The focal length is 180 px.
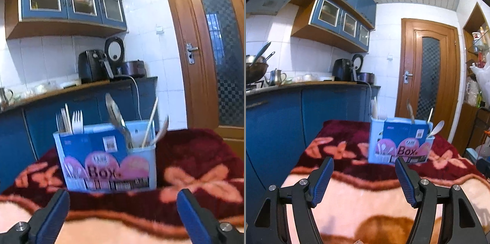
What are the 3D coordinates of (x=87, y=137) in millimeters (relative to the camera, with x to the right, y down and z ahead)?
(-59, 27, 296)

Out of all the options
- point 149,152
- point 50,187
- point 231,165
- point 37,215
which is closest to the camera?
point 37,215

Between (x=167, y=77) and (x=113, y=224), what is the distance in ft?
4.972

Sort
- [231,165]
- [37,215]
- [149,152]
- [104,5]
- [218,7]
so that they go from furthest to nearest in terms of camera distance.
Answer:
[104,5], [218,7], [231,165], [149,152], [37,215]

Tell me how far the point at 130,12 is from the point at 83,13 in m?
0.593

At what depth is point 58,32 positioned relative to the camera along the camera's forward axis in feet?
4.172

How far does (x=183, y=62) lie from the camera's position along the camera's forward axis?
1.410 metres

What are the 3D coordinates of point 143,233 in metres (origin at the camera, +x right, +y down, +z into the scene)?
(0.029, 0.146, 0.198)

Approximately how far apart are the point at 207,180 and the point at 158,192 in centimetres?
11.2

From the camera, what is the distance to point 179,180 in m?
0.330

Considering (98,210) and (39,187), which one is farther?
(39,187)

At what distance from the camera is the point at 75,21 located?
1.153 m

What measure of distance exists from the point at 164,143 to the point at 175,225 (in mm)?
310

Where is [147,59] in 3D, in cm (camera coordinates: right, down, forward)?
(24.7, -60.3, 162.6)

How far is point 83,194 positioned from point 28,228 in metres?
0.264

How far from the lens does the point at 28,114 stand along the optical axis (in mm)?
730

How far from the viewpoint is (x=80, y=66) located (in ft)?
4.472

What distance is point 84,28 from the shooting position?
4.409 ft

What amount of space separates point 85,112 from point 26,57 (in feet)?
2.332

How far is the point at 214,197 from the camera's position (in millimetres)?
235

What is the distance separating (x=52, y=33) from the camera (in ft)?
4.133

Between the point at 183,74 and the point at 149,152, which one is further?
the point at 183,74

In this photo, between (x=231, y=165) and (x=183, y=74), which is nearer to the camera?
(x=231, y=165)
